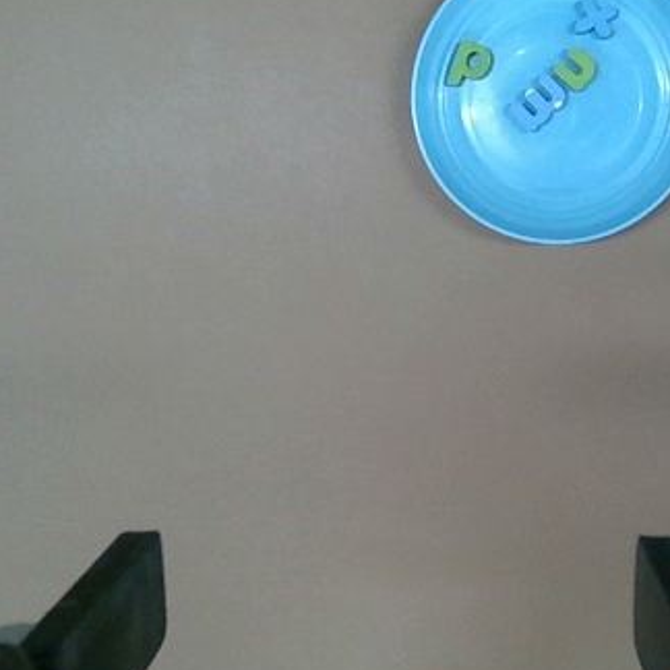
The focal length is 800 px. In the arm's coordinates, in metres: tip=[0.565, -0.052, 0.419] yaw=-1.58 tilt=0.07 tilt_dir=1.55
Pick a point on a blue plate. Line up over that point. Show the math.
Blue plate: at (559, 94)
Going straight down, the gripper lands at: (478, 311)
Offset right in the picture ≈ 0.059 m
Offset up in the picture ≈ 0.155 m
Picture right, in the arm's axes = (cos(yaw), sin(yaw)) = (cos(-1.58), sin(-1.58)) = (-0.009, -1.000)
Picture up, in the arm's axes = (-sin(yaw), cos(yaw)) = (1.000, -0.009)
Move = offset right × picture right + offset up × picture up = 0.059 × (-0.009, -1.000) + 0.155 × (1.000, -0.009) = (0.154, -0.060) m
Target = tip + move = (0.565, -0.052) + (0.154, -0.060) = (0.719, -0.112) m
Distance to move = √(0.154² + (-0.060)²) = 0.165 m
Lined up before moving (within 0.02 m)? 0.165 ≥ 0.02, so no
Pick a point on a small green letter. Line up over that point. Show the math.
Small green letter: at (472, 61)
Going straight down, the gripper lands at: (478, 311)
Offset right in the picture ≈ -0.002 m
Offset up in the picture ≈ 0.178 m
Picture right, in the arm's axes = (cos(yaw), sin(yaw)) = (cos(-1.58), sin(-1.58)) = (-0.009, -1.000)
Picture up, in the arm's axes = (-sin(yaw), cos(yaw)) = (1.000, -0.009)
Move = offset right × picture right + offset up × picture up = -0.002 × (-0.009, -1.000) + 0.178 × (1.000, -0.009) = (0.178, 0.000) m
Target = tip + move = (0.565, -0.052) + (0.178, 0.000) = (0.743, -0.052) m
Distance to move = √(0.178² + 0.000²) = 0.178 m
Lined up before moving (within 0.02 m)? 0.178 ≥ 0.02, so no
